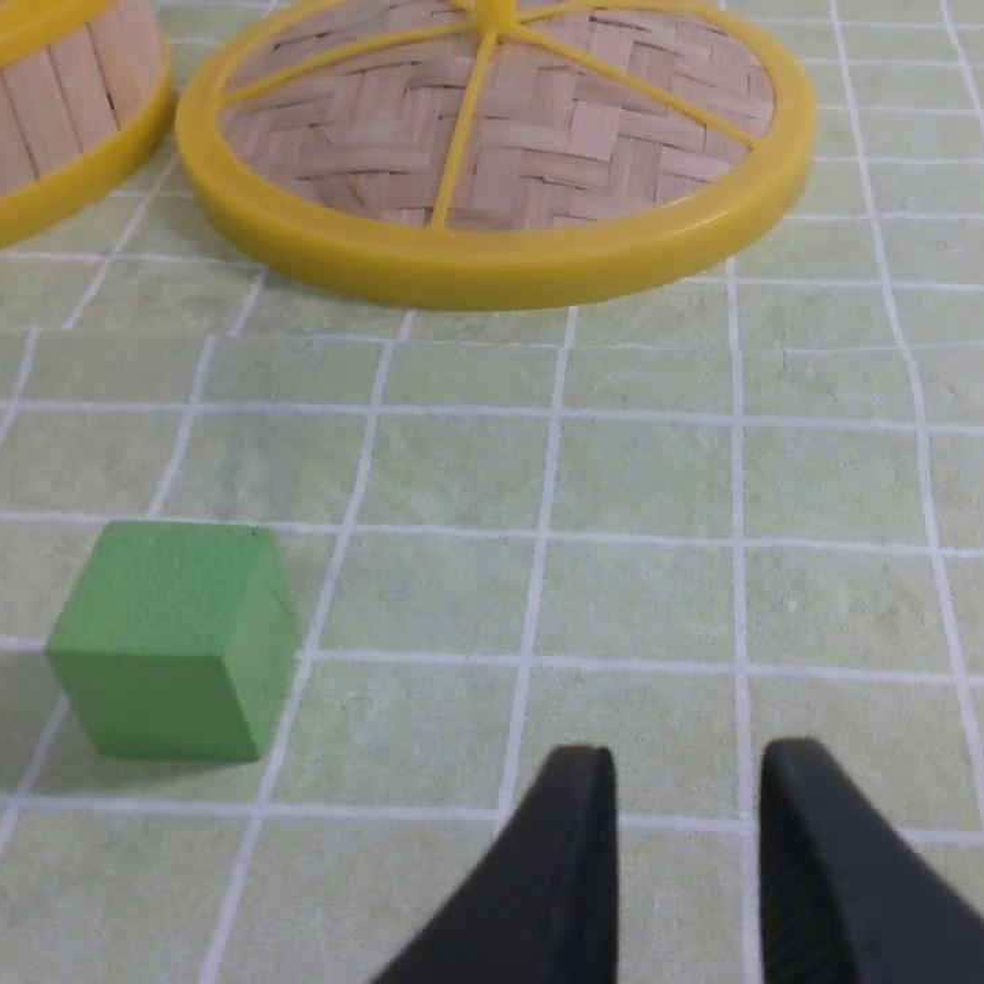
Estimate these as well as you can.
(1) I need the width of the small green cube at pixel (171, 634).
Solution: 0.052 m
(2) camera to the small green cube at pixel (171, 634) distance pls
Solution: 0.235 m
